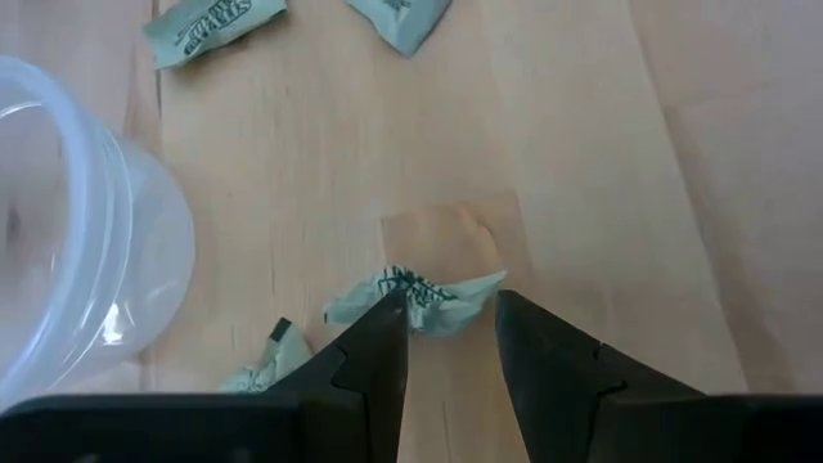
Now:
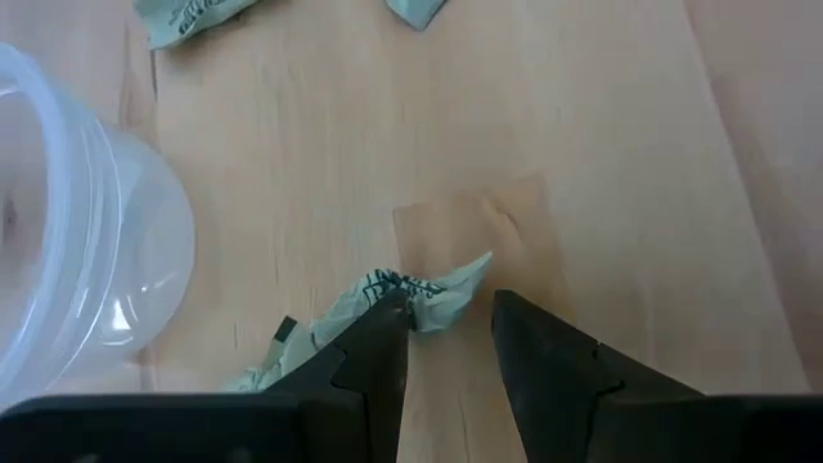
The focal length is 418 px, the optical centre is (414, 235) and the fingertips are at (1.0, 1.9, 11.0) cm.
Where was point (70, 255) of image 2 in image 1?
[90, 260]
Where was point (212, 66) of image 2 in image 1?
[215, 84]
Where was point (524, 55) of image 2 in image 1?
[499, 84]
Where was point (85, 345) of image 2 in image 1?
[91, 346]
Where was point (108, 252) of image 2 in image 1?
[119, 260]
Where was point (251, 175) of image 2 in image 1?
[249, 186]
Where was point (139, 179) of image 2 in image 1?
[143, 187]
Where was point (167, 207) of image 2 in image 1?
[169, 215]
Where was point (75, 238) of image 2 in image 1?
[96, 244]
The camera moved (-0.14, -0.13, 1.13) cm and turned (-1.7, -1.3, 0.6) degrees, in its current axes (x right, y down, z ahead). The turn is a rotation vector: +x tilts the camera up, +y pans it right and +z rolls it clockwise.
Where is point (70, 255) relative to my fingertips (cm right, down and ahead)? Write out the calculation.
In image 1: (90, 260)
Lens distortion: small
Without the rotation = (90, 260) rotated by (1.7, 1.3, -0.6) degrees = (106, 251)
Shift in x = 106 − 70 = 36 px
Pixels from centre = 106 − 414 = -308 px
Depth = (focal length × move right − pixels from centre × move ahead) / shift = (418 × (-0.14) − (-308) × 1.13) / 36 = (-58.52 − (-348.04)) / 36 = 289.52 / 36 = 8.0 cm
Right of the camera ≈ -6.7 cm
Down from the camera ≈ 0.4 cm
From the fingertips = (right, down, depth) − fingertips = (-6.7, 0.4, 8.0) − (1.0, 1.9, 11.0) = (-7.7, -1.5, -3.0) cm
Is that point where the fingertips would close? no
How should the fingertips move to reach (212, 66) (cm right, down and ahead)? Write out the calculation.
In image 1: (215, 84)
Lens distortion: small
Without the rotation = (215, 84) rotated by (1.7, 1.3, -0.6) degrees = (223, 74)
Shift in x = 223 − 212 = 11 px
Pixels from centre = 223 − 414 = -191 px
Depth = (focal length × move right − pixels from centre × move ahead) / shift = (418 × (-0.14) − (-191) × 1.13) / 11 = (-58.52 − (-215.83)) / 11 = 157.31 / 11 = 14.3 cm
Right of the camera = (x − centre x) × depth / focal length = (212 − 414) × 14.3 / 418 = -6.9 cm
Down from the camera = (y − centre y) × depth / focal length = (66 − 235) × 14.3 / 418 = -5.8 cm
From the fingertips = (right, down, depth) − fingertips = (-6.9, -5.8, 14.3) − (1.0, 1.9, 11.0) = (-7.9, -7.7, 3.3) cm
Is that point where the fingertips would close? no
